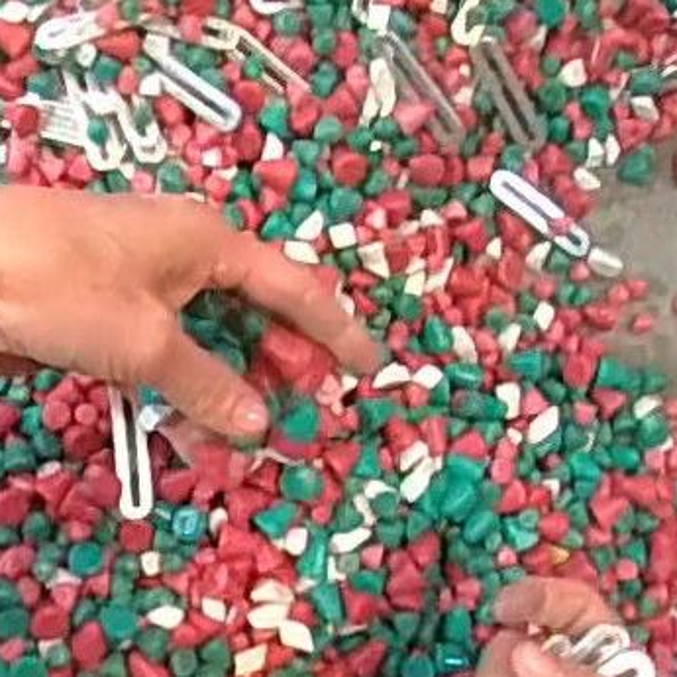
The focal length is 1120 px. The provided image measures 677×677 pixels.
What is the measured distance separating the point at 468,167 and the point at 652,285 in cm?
10.4

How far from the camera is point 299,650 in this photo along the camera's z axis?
0.438m

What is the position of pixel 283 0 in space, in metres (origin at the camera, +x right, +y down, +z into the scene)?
(-0.023, -0.138, 0.464)

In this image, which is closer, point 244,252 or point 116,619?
point 244,252

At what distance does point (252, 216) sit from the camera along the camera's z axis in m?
0.467

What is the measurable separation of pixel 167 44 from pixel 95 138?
4.9 centimetres

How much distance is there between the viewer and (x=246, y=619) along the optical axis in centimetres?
43.5

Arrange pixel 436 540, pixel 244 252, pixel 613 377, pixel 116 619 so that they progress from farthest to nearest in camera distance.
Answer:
pixel 613 377
pixel 436 540
pixel 116 619
pixel 244 252

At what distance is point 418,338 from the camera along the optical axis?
19.25 inches

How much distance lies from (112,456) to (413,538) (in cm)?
12.9

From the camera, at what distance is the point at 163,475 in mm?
443

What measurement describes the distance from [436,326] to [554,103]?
11.2cm

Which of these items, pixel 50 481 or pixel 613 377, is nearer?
pixel 50 481

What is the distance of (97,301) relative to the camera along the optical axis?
29.2cm

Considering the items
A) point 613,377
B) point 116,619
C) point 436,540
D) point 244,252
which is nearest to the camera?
point 244,252

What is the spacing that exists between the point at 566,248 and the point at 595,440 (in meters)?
0.089

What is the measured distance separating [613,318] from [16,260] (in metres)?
0.312

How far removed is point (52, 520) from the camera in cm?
43.3

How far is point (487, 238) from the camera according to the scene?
19.88 inches

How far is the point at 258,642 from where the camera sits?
17.07 inches

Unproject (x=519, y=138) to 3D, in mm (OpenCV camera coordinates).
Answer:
(81, -90, 509)

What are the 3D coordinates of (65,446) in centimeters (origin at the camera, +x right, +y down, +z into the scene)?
(-10.8, 4.3, 43.7)

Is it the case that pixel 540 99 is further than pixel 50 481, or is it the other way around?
pixel 540 99
